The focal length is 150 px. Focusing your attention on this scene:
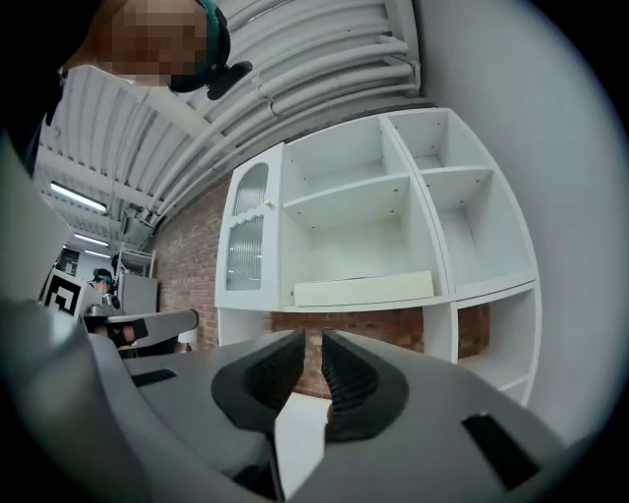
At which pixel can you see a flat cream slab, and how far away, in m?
(364, 288), 0.316 m

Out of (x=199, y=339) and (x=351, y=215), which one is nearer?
(x=351, y=215)

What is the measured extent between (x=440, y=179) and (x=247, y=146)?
1.431 m

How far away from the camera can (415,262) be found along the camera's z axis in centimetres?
41.3

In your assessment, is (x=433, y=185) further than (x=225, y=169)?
No

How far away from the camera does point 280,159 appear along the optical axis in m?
0.503

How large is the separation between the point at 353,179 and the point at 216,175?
1549 millimetres

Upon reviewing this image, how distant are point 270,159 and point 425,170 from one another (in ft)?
1.778

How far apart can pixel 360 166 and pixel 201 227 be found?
1473mm

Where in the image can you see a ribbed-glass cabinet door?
[248, 241]

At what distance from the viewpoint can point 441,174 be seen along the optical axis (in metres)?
0.300

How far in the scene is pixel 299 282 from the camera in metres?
0.487

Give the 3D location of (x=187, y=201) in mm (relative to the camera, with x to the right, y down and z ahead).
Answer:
(-1812, -708, 1665)

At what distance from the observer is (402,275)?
293 mm

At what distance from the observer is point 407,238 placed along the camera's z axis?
18.31 inches

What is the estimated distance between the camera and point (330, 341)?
96 mm

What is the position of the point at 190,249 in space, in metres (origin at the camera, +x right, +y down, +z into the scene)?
(-1.287, -0.027, 1.268)

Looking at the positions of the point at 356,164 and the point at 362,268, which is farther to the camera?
the point at 356,164

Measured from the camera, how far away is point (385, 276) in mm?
305
